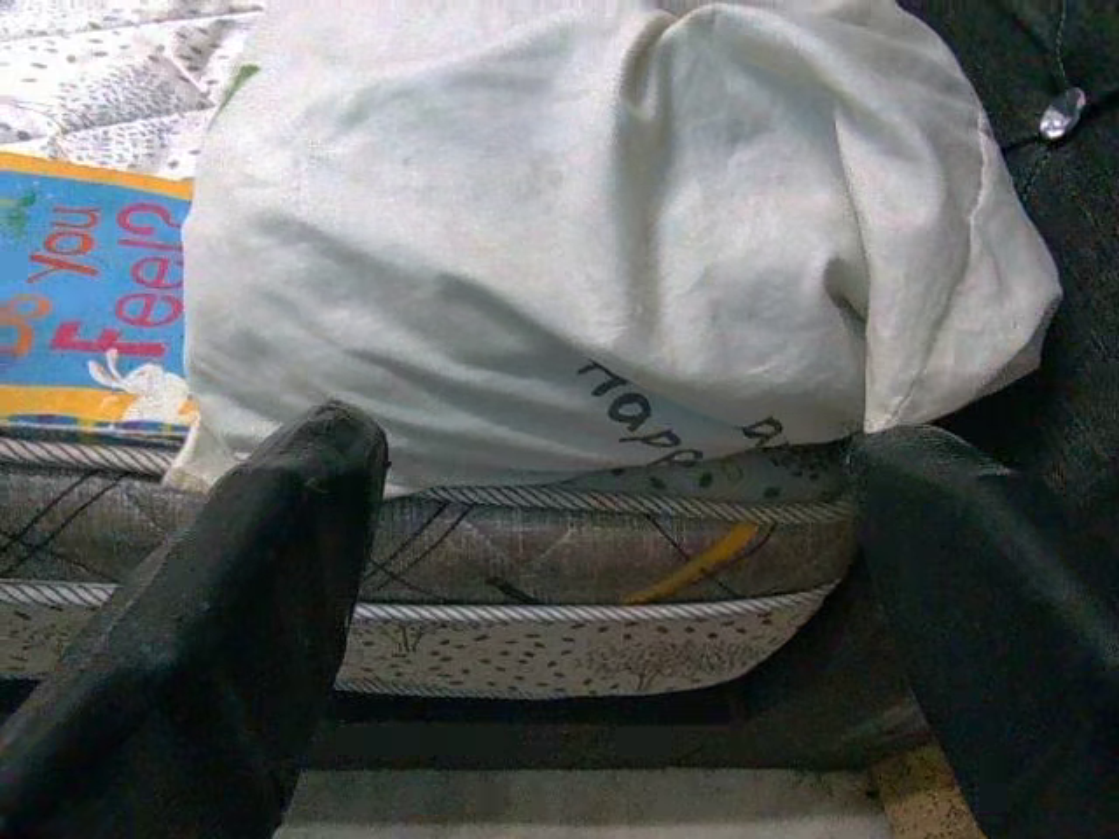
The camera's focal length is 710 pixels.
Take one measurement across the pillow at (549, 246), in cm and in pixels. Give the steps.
Actual size ≈ 30.8 cm
Opposite edges: (184, 246), (1044, 246)
Size in the image = 1044 − 184 = 860 px
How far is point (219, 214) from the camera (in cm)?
26.1
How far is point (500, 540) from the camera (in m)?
0.319
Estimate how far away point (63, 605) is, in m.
0.329
